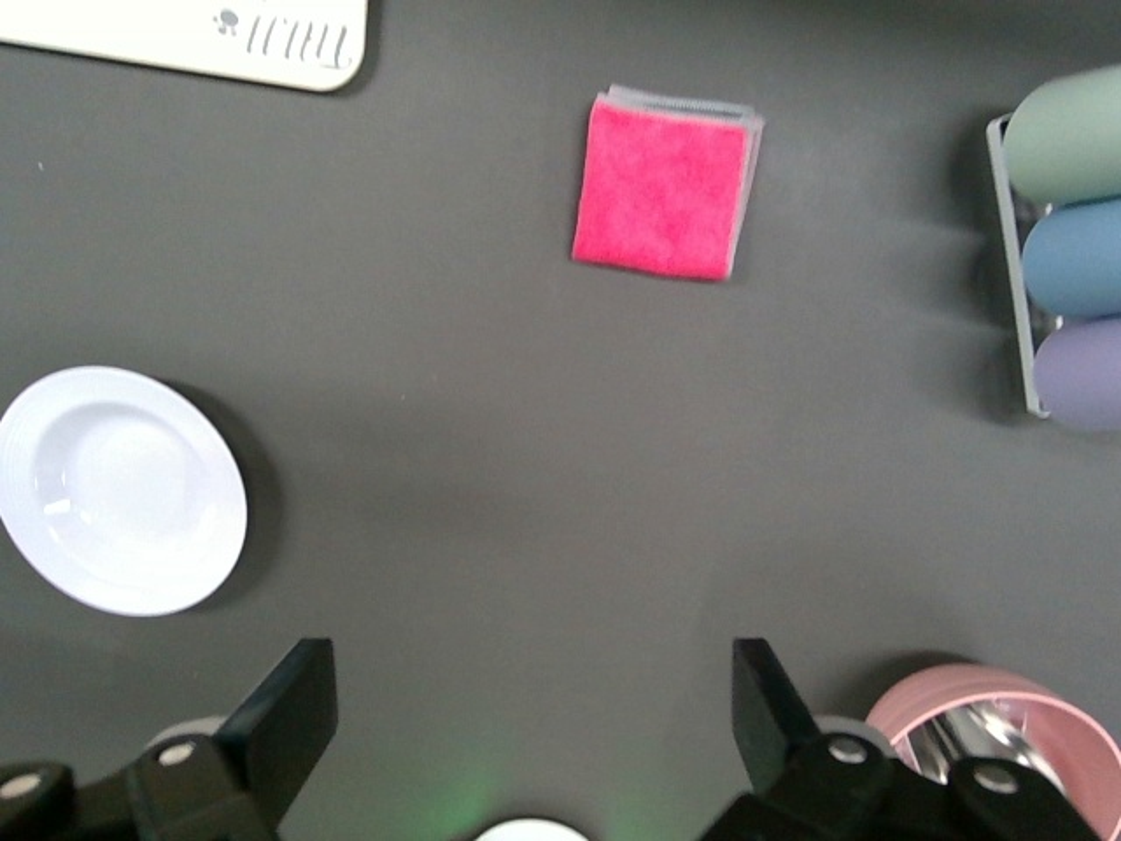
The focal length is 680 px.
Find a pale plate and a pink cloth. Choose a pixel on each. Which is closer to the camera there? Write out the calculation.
Pale plate: at (121, 493), depth: about 59.1 cm
Pink cloth: at (666, 186), depth: about 49.3 cm
Compare the depths: 49.3 < 59.1
Answer: pink cloth
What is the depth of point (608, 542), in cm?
58.0
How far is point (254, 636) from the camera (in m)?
0.630
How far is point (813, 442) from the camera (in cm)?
54.6
